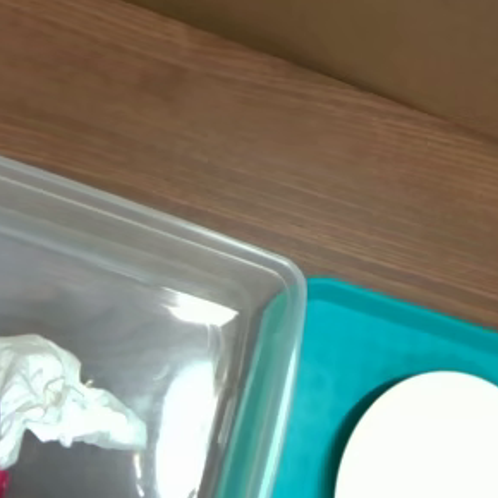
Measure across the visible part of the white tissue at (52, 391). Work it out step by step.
Actual size ~ 5.8 cm
Edges: (45, 339), (60, 441)
Size in the image = sqrt((60 - 45)**2 + (441 - 339)**2) = 103 px
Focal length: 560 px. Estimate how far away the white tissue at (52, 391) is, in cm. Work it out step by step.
Depth = focal length * actual size / size in the image = 560 * 5.8 / 103 = 31.5 cm
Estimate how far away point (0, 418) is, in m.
0.30
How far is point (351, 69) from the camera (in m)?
0.51
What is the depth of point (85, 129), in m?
0.43
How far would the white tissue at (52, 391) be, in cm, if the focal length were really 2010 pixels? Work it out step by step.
Depth = focal length * actual size / size in the image = 2010 * 5.8 / 103 = 113.2 cm
